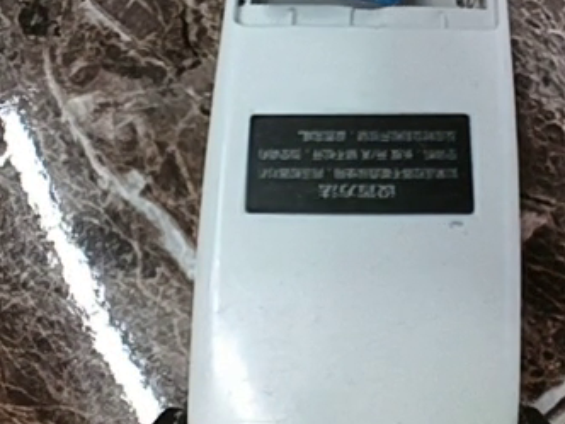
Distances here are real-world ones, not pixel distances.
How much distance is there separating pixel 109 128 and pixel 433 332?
7.5 cm

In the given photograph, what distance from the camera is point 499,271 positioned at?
0.288ft

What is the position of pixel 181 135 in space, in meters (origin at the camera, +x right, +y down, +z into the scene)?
(-0.020, -0.015, 0.116)

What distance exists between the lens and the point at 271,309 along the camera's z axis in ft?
0.30

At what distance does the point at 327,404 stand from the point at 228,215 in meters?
0.03

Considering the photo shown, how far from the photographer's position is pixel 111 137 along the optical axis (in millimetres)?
116

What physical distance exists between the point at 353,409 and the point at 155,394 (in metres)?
0.04

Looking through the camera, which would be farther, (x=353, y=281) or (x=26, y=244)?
(x=26, y=244)

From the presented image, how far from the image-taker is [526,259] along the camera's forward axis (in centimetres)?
10.8

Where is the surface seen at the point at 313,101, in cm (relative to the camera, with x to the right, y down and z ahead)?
(0.5, -1.9, 9.7)

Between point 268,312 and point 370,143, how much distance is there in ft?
0.10

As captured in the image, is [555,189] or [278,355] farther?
[555,189]

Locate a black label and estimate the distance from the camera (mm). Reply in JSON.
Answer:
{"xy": [359, 166], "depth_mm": 94}

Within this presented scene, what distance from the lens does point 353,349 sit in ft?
0.29

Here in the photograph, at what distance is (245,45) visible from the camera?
101mm

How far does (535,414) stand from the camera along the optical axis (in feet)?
0.29

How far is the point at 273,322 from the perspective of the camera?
0.297ft

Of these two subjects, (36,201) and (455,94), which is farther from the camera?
(36,201)
